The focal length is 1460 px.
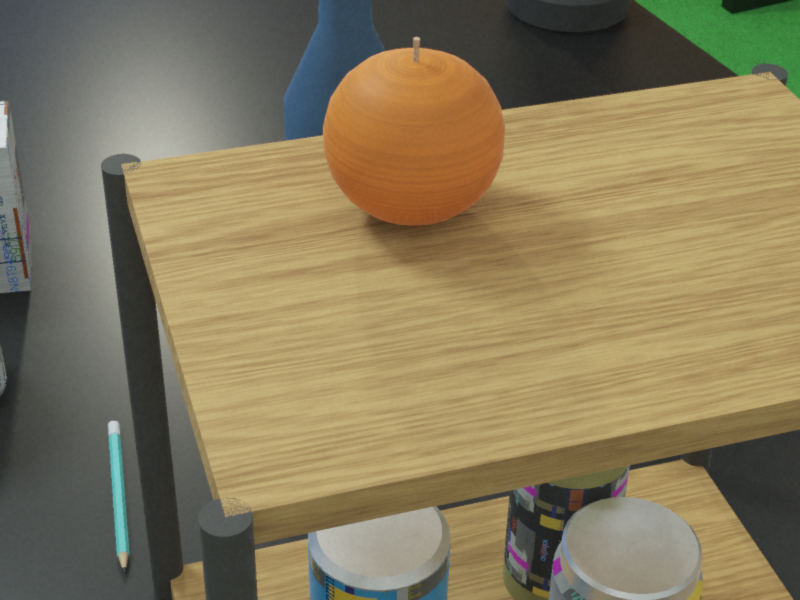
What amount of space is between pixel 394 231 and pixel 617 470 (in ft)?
0.652

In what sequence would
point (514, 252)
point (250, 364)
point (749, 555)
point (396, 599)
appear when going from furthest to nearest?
point (749, 555), point (396, 599), point (514, 252), point (250, 364)

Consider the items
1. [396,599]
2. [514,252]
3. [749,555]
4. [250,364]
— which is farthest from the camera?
[749,555]

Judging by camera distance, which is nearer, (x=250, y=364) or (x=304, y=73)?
(x=250, y=364)

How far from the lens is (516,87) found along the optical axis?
4.231 feet

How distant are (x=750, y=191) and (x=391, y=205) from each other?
0.552ft

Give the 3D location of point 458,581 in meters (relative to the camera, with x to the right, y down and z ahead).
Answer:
(0.032, 0.156, 0.807)

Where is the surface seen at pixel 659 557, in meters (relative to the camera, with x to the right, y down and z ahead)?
(0.124, 0.123, 0.697)

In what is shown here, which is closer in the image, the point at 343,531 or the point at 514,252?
the point at 514,252

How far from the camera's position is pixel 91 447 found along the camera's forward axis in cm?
91.1

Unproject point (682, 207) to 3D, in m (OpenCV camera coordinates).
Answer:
(0.123, -0.040, 0.632)

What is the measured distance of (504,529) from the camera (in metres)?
0.840

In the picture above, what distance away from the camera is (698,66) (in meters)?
1.327

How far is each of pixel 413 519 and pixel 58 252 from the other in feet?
1.629

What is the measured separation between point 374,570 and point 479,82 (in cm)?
22.2

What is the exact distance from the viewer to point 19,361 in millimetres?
976

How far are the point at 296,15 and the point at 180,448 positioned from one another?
23.90 inches

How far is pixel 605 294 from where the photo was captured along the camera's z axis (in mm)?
580

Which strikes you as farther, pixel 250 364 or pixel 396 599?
pixel 396 599

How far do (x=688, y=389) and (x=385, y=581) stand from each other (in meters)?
0.184

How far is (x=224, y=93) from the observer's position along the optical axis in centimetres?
127.2

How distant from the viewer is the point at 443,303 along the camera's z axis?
57.4 cm

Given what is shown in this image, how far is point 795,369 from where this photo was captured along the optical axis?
0.545 meters
